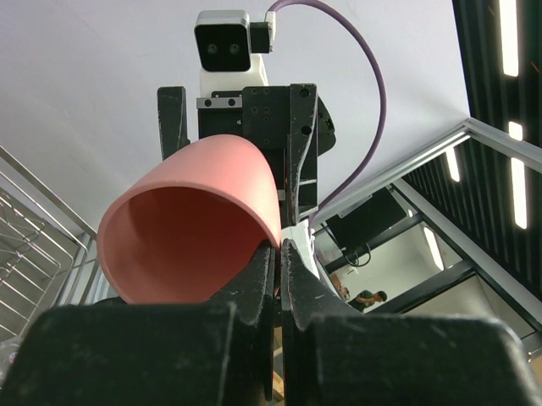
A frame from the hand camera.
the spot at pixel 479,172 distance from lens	3.38 metres.
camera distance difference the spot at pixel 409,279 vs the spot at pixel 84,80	3.91 metres.
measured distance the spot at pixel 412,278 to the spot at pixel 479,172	1.77 metres.
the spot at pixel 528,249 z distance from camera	3.21 metres.
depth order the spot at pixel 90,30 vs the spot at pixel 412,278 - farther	The spot at pixel 412,278.
